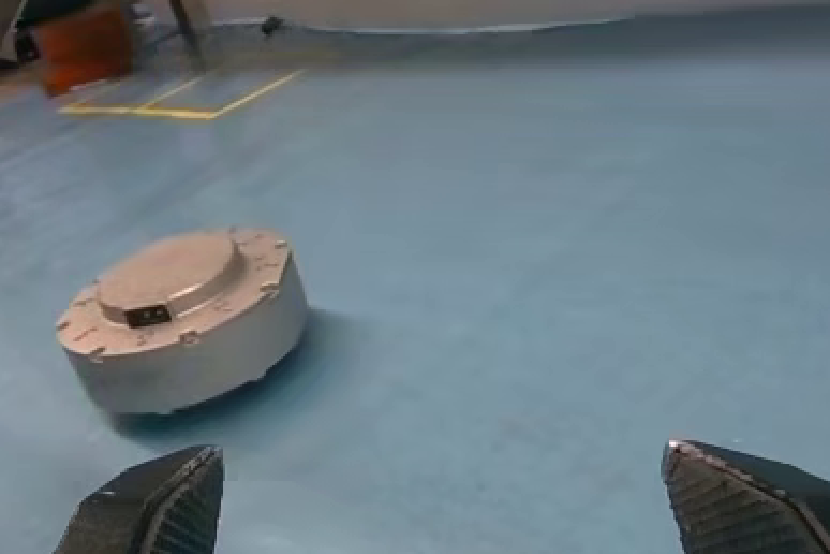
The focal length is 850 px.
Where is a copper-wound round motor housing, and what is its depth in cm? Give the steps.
Location: (185, 323)
Opposite edges: (70, 358), (302, 281)
Size in the image = √((302 - 70)² + (358 - 281)²) = 244 px
True size ≈ 9.0 cm
Distance = focal length · true size / size in the image = 850 · 9.0 / 244 = 31.4 cm
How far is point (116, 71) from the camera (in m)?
0.956
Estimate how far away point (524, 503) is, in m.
0.231
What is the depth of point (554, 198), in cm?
38.9
